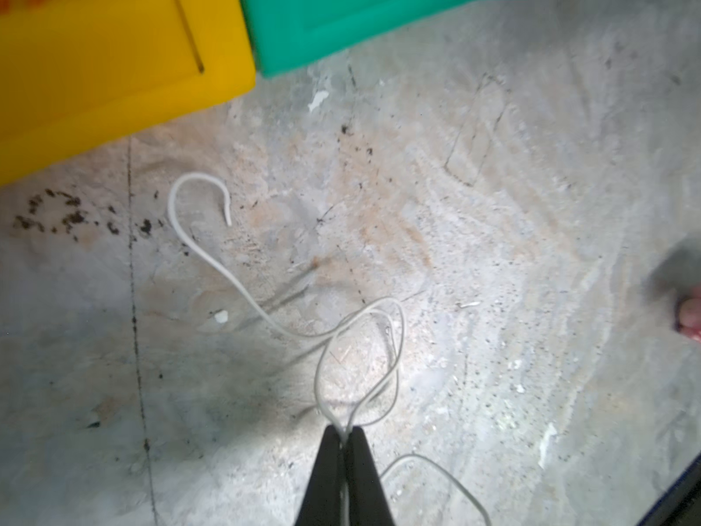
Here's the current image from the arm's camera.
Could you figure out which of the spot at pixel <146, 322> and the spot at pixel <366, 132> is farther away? the spot at pixel <366, 132>
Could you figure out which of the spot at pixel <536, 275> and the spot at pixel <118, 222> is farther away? the spot at pixel <536, 275>
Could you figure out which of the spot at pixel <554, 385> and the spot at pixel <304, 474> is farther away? the spot at pixel <554, 385>
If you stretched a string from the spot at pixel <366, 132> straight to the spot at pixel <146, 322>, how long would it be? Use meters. 0.117 m
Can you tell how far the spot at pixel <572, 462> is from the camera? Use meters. 0.170 m
